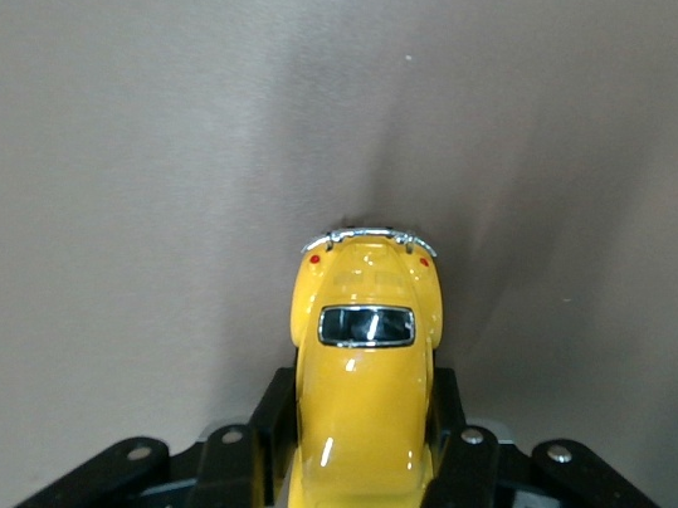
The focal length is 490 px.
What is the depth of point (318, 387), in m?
0.13
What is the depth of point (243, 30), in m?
0.15
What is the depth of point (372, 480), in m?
0.13
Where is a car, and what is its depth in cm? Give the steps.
Pixel: (364, 320)
Edge pixels: (297, 367), (431, 368)
Size in the image = √((431 − 297)² + (368 − 367)²) = 134 px
Actual size ≈ 3.8 cm
Depth = focal length × actual size / size in the image = 490 × 3.8 / 134 = 13.9 cm
